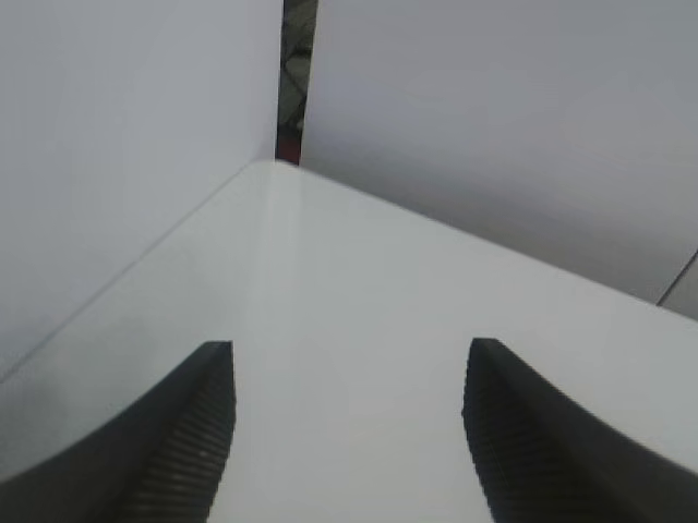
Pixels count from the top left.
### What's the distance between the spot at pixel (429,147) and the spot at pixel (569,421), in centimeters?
Around 52.9 centimeters.

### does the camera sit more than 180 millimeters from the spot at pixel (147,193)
Yep.

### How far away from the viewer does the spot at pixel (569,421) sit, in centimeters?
That's 8.6 centimeters.

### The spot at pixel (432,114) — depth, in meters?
About 0.571 meters.

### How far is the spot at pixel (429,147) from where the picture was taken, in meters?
Roughly 0.595 meters from the viewpoint.

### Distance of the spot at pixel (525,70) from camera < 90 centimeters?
Yep.

